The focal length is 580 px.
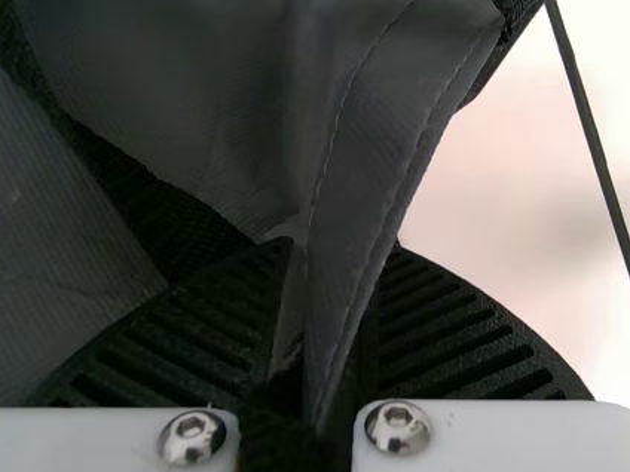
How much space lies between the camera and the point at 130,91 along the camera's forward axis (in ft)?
0.764

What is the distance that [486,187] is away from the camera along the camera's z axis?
41.6 cm

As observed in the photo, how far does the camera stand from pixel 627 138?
19.95 inches

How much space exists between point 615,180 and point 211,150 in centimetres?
39.4

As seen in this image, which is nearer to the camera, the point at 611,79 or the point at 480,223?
the point at 480,223

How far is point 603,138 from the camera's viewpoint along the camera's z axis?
0.490 meters

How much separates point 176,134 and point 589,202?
0.365 meters

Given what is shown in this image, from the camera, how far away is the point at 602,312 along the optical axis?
1.479ft

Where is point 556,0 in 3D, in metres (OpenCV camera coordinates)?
(0.218, -0.213, 0.494)

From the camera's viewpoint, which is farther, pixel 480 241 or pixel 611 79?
pixel 611 79

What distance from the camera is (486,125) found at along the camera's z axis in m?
0.426

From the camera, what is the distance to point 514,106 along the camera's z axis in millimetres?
445

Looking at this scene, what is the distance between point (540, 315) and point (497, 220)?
7.8 centimetres

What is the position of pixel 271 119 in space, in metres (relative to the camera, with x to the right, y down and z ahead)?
(-0.018, -0.050, 0.248)

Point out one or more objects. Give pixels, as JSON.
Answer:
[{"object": "bag", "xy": [14, 199]}]

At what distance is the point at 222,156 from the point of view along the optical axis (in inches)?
9.65

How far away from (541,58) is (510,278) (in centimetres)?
19.7
